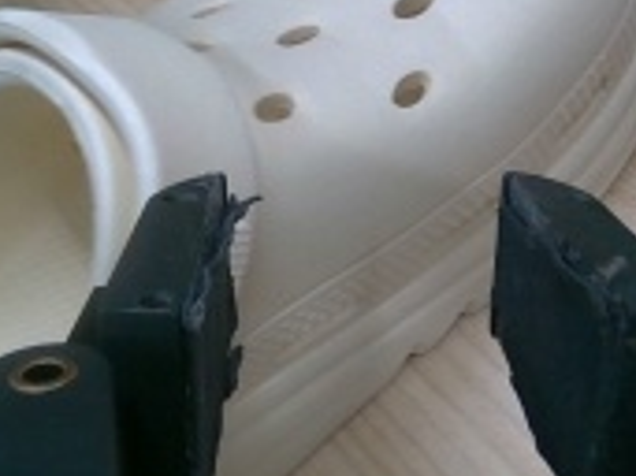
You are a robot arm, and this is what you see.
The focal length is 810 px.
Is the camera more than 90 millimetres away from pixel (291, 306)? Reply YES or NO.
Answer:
YES
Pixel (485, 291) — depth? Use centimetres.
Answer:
18.8 centimetres
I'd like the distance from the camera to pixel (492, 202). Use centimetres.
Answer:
16.6 centimetres
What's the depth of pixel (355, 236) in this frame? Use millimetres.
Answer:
149 millimetres
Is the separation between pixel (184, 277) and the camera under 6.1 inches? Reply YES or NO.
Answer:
YES
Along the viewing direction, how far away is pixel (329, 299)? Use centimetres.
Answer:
15.3 centimetres
